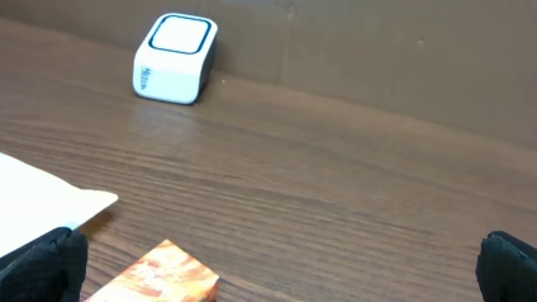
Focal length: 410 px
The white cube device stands 9 centimeters high.
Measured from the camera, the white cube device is 53 centimeters away.
